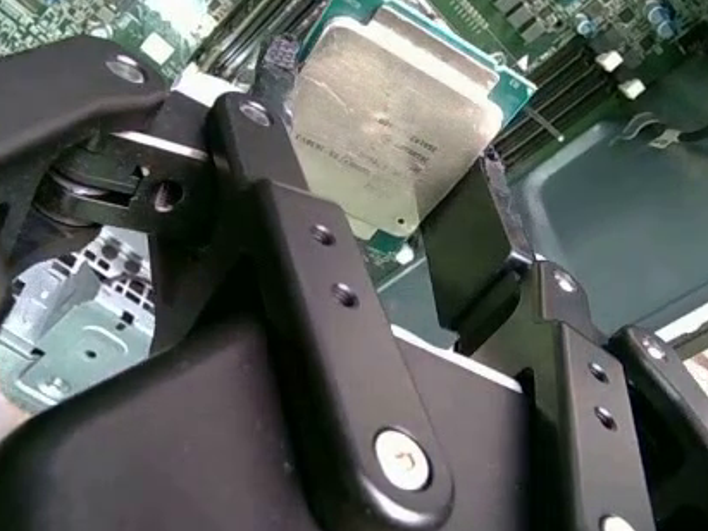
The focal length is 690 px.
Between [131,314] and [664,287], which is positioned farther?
[131,314]

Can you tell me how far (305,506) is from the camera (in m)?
0.067

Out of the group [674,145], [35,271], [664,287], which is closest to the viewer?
[664,287]

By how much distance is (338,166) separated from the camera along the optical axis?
15.0cm

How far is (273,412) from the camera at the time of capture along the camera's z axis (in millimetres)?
74

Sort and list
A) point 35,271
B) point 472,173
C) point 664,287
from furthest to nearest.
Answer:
point 35,271, point 664,287, point 472,173

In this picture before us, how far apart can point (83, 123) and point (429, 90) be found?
0.073 meters

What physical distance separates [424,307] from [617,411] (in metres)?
0.278

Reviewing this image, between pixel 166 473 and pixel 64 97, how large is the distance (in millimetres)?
56

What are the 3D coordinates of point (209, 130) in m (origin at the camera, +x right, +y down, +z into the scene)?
(-0.025, -0.023, 0.115)

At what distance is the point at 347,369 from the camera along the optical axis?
74mm

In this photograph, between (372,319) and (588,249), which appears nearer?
(372,319)

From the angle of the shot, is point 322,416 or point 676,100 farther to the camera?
point 676,100

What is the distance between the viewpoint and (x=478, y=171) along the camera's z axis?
15.1 cm

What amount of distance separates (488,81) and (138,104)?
0.074m

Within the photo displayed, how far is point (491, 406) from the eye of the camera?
95mm

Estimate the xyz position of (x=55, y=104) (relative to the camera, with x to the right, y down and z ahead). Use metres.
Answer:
(-0.040, -0.021, 0.089)

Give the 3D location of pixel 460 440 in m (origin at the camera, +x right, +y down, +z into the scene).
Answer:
(0.013, 0.022, 0.086)

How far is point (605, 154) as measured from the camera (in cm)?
34.8

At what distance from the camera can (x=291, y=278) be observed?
82mm

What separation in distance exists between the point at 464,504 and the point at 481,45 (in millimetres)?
291

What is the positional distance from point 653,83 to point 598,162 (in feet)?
0.157

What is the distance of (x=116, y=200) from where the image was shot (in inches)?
4.30
